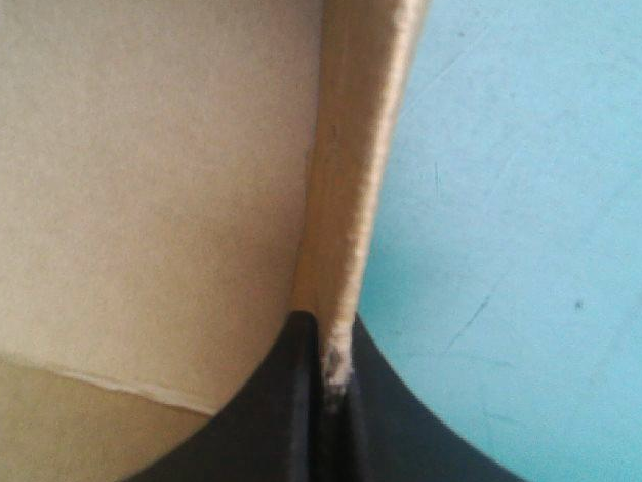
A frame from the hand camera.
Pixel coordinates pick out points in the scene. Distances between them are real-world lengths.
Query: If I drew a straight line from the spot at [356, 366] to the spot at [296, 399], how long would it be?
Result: 1.5 cm
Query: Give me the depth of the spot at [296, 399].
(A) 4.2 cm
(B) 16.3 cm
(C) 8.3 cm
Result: C
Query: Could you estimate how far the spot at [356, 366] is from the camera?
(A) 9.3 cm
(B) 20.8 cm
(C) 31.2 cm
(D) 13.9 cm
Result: A
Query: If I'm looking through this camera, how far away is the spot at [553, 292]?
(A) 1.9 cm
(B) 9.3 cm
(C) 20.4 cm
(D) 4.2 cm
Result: C
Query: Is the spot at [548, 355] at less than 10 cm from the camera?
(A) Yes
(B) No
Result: B
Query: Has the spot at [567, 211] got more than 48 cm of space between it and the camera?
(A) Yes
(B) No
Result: B
